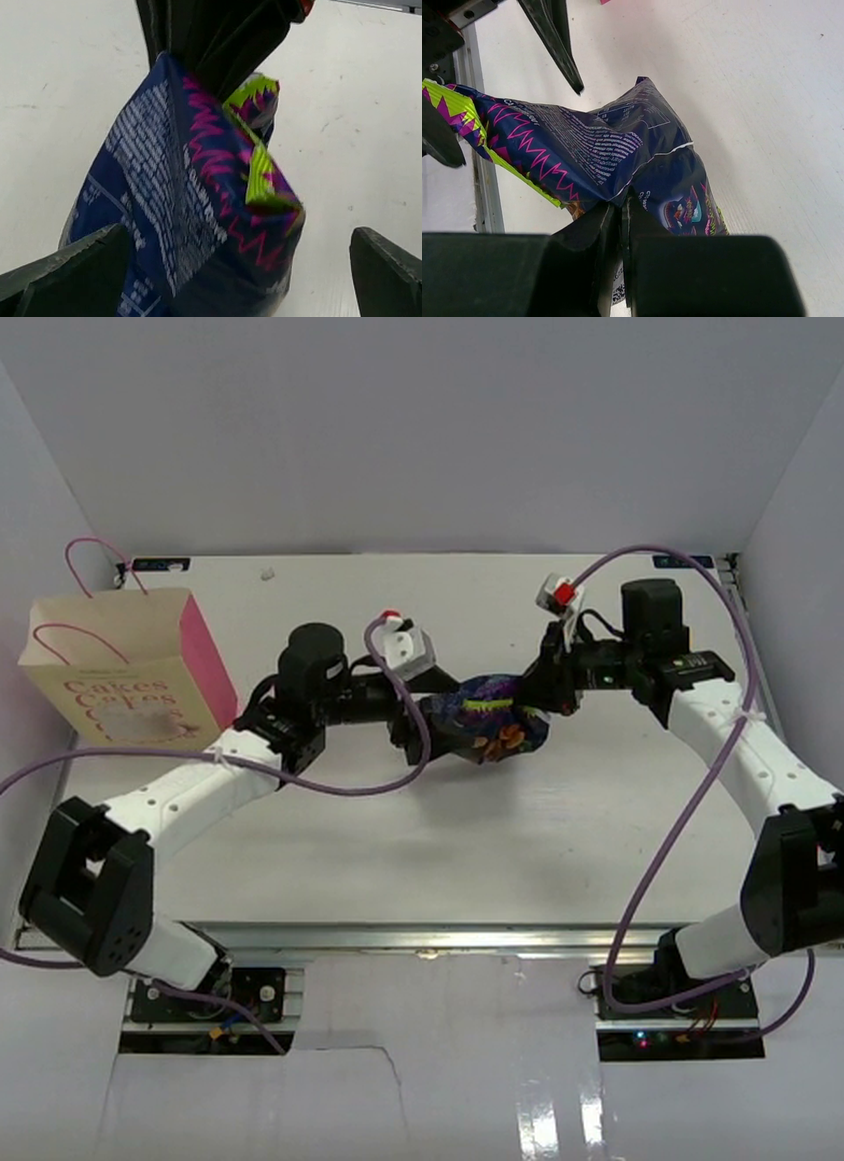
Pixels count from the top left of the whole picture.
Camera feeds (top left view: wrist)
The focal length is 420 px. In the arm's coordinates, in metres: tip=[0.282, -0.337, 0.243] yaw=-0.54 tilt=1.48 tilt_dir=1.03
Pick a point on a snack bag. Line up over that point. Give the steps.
Snack bag: at (185, 226)
Where the gripper would land: (237, 236)
Gap right in the image: about -0.018 m
Gap up in the image: about 0.001 m
Image right, in the arm's axes = (cos(yaw), sin(yaw)) = (cos(-0.54), sin(-0.54)) = (0.858, -0.514)
Image up, in the arm's axes = (-sin(yaw), cos(yaw)) = (0.514, 0.858)
Move = gap right * image right + gap up * image up = -0.018 * (0.858, -0.514) + 0.001 * (0.514, 0.858) = (-0.015, 0.010) m
Target = tip + move = (0.282, -0.337) + (-0.015, 0.010) = (0.267, -0.327) m
Length of the move = sqrt((-0.015)^2 + 0.010^2) = 0.018 m
Lined up before the move (within 0.02 m)? 0.018 < 0.02, so yes
